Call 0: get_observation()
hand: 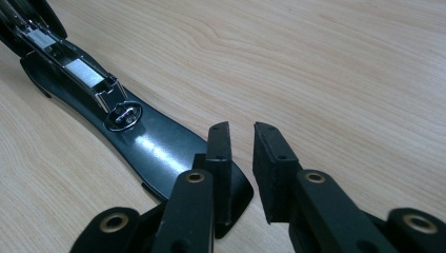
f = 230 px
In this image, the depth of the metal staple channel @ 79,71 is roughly 163 millimetres.
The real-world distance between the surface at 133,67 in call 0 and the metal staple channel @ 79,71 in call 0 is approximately 68 millimetres.
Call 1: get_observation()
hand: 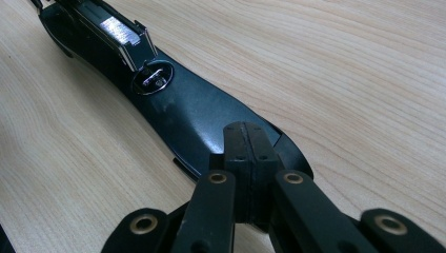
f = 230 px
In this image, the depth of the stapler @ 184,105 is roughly 134 millimetres.
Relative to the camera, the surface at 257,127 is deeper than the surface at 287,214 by 35 millimetres.
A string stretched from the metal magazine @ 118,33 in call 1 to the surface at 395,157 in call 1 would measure 164 millimetres.
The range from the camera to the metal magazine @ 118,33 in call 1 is 122 millimetres.
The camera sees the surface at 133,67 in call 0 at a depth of 227 millimetres.
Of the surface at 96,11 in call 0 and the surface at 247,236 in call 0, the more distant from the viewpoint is the surface at 96,11 in call 0.
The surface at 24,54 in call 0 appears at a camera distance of 187 millimetres.
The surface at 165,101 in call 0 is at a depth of 200 millimetres.
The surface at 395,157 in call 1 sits 123 millimetres from the camera.
